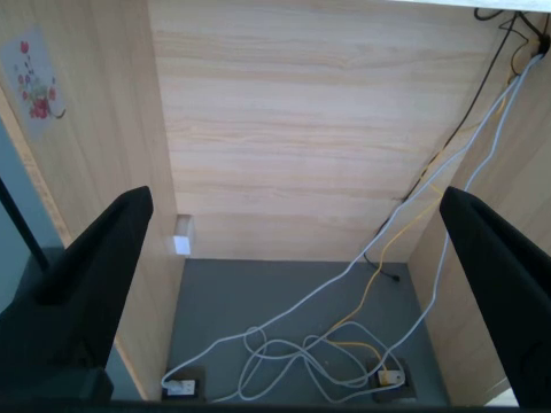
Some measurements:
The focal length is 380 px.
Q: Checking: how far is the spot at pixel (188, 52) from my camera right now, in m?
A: 0.735
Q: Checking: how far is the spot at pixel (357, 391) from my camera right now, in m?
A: 0.974
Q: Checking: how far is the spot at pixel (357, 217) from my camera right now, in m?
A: 1.081
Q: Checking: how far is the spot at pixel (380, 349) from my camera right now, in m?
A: 1.040
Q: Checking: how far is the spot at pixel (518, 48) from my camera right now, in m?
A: 0.759
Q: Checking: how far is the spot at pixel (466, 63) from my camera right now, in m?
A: 0.783
